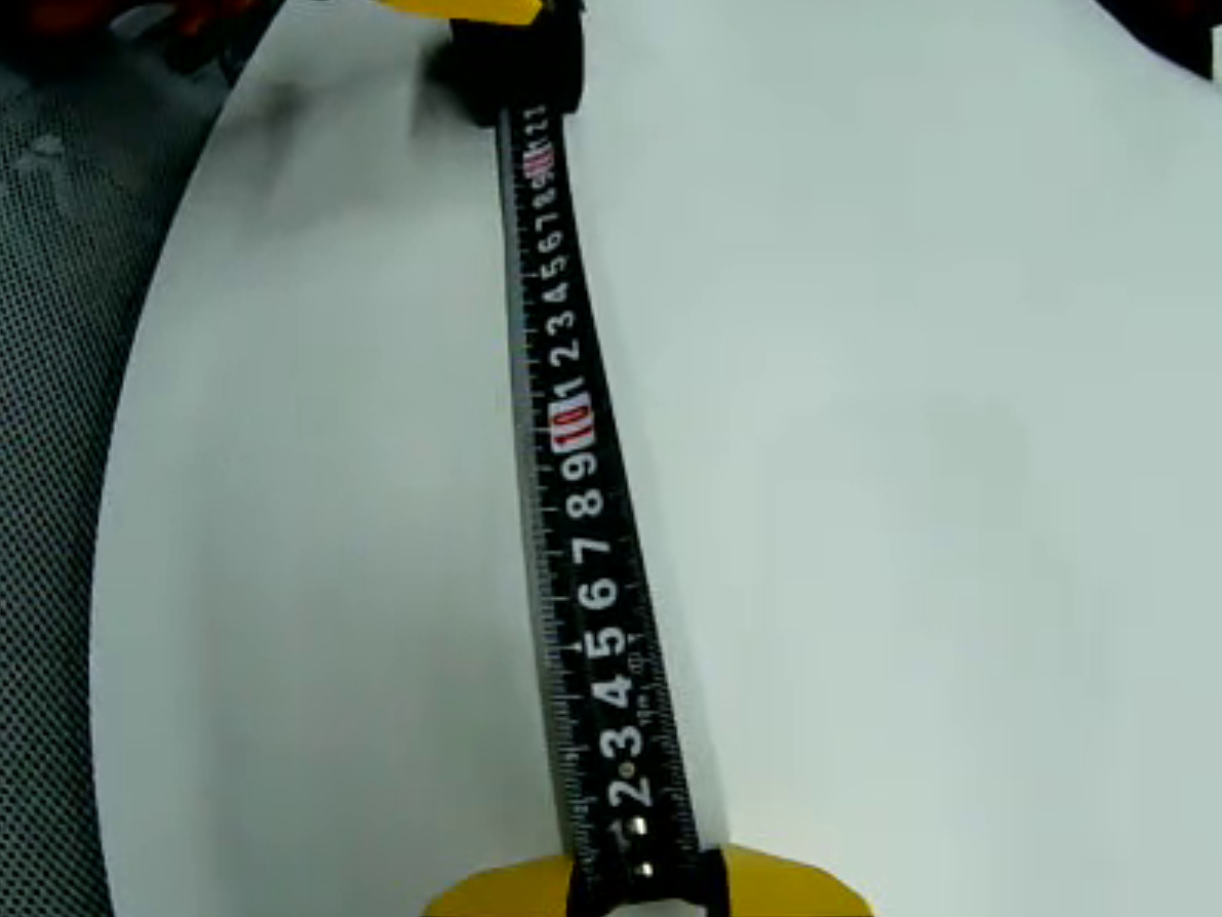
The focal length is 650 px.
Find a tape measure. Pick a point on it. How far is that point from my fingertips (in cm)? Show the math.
Where the fingertips would meet: at (664, 829), depth: about 12.5 cm
Tape measure: at (611, 709), depth: about 11.5 cm
Ahead = object depth - fingertip depth = 11.5 - 12.5 = -1.0 cm
Right of the fingertips: about -1.0 cm
Down from the fingertips: about -3.0 cm
Straight-line distance = sqrt(ahead^2 + right^2 + down^2) = sqrt((-1.0)^2 + (-1.0)^2 + (-3.0)^2) = 3.3 cm
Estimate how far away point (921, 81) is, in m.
0.20
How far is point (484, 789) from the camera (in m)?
0.13
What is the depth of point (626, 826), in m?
0.11
